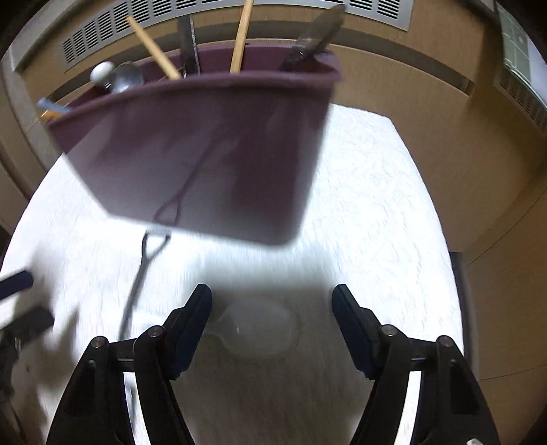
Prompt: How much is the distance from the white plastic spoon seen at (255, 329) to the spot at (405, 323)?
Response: 9.4 centimeters

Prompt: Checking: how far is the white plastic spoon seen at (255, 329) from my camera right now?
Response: 10.8 centimeters

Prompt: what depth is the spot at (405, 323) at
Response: 10.6 centimeters

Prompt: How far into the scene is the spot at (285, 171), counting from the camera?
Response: 8.4 centimeters

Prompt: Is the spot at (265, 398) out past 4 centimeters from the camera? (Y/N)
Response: Y

